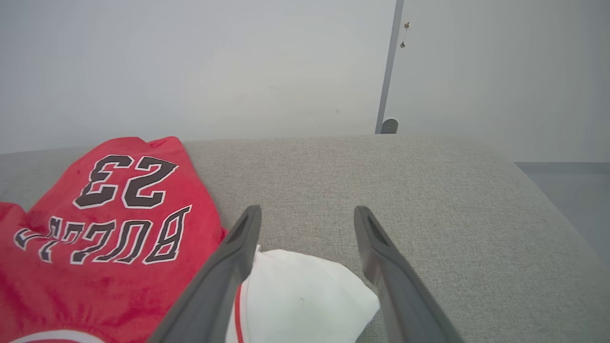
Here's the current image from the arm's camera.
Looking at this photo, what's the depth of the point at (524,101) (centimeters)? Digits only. 59
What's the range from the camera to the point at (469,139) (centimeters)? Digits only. 39
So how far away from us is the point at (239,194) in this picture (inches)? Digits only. 11
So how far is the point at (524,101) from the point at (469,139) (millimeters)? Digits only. 377
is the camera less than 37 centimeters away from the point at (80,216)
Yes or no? Yes
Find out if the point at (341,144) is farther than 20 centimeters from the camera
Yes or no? Yes
